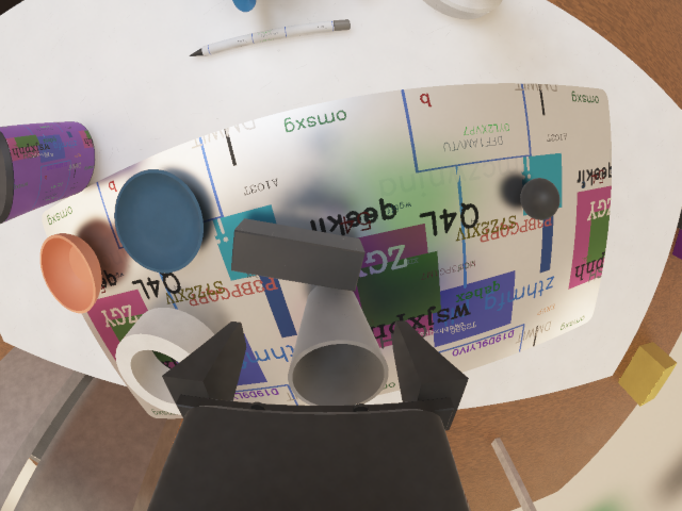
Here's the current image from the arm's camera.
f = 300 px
* **estimated 3D distance, the pen seen at x=273, y=35 to the bowl seen at x=159, y=220 (inches):** 7.2
* **far object the bowl seen at x=159, y=220 vs the pen seen at x=273, y=35:** bowl
* **closer: the ball seen at x=539, y=198 or the can seen at x=43, y=165:** can
* **direct distance the cup seen at x=336, y=362–the block seen at x=296, y=254 (inches):** 3.8
* **estimated 3D distance, the surface at x=54, y=181 to the ball seen at x=539, y=198 (inches):** 16.1
* **lens-to-block seen at x=296, y=254 distance (inches):** 8.8
* **farther one between the surface at x=206, y=263 and the surface at x=31, y=366:** surface at x=31, y=366
